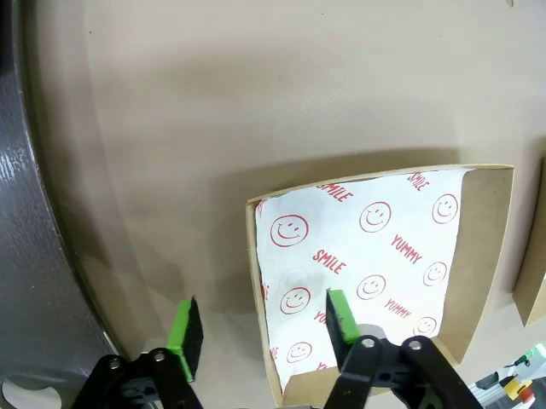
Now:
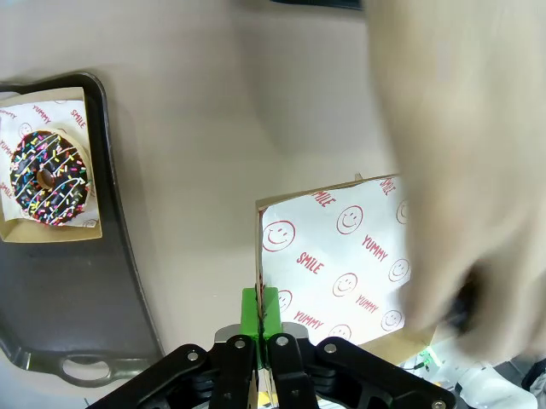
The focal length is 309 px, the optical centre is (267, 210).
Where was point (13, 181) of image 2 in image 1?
out of view
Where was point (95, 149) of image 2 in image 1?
out of view
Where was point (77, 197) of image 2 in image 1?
out of view
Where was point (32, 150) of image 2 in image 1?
out of view
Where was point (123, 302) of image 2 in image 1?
[51, 270]
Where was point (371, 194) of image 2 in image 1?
moved
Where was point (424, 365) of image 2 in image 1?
[525, 360]
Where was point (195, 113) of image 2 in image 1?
out of view
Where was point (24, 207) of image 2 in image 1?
out of view
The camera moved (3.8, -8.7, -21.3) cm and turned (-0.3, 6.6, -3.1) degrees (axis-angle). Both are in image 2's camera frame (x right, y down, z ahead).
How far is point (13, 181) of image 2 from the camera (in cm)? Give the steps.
Same point in image 1: out of view, so can't triangulate
Depth by eye ≈ 22.5 cm
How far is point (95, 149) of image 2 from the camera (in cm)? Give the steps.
Same point in image 1: out of view, so can't triangulate
Depth by eye ≈ 25.8 cm
